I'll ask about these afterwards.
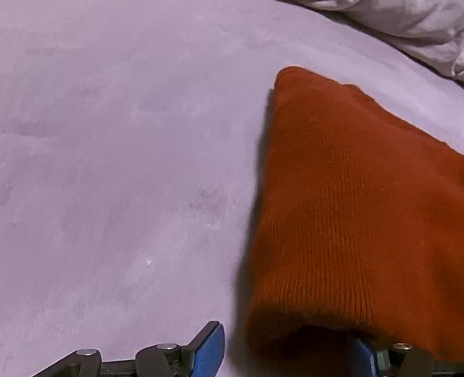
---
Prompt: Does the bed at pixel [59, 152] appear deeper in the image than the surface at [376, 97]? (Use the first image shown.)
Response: nope

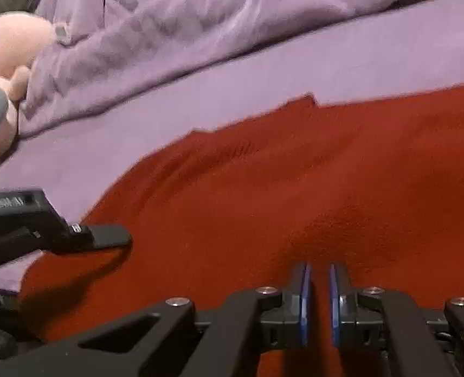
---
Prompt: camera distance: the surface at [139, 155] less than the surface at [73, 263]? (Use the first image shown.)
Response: nope

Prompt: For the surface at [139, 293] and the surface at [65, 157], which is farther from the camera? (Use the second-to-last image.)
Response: The surface at [65, 157] is further away.

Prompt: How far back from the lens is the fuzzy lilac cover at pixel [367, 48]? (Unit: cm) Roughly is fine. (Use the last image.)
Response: 42 cm from the camera.

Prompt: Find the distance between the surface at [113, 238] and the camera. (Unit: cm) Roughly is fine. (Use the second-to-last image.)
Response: It's roughly 19 cm from the lens.

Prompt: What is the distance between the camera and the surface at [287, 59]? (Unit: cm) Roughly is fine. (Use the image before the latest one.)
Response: Approximately 39 cm.

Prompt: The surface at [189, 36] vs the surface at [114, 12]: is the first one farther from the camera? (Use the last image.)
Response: nope

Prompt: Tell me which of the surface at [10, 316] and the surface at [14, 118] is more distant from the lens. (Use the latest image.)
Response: The surface at [14, 118] sits farther back.

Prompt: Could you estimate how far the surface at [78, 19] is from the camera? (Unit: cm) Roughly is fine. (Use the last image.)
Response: I'd estimate 94 cm.

